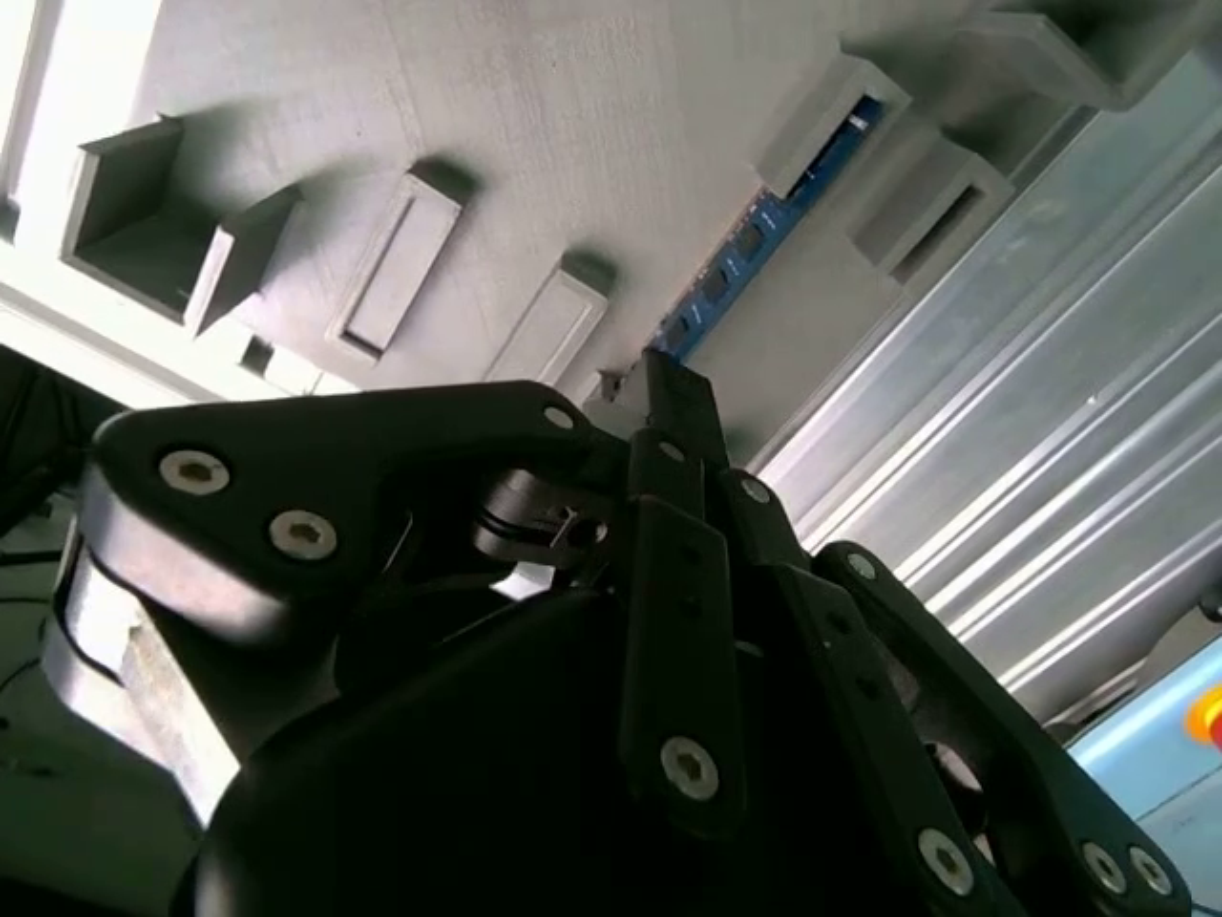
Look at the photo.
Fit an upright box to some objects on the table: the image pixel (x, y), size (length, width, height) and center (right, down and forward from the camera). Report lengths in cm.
1. gray rectangular block: [820, 102]; [3.6, 1.5, 2.4]; [5.1, -8.5, 18.7] cm
2. gray rectangular block: [932, 211]; [3.4, 1.9, 2.5]; [8.3, -6.5, 19.9] cm

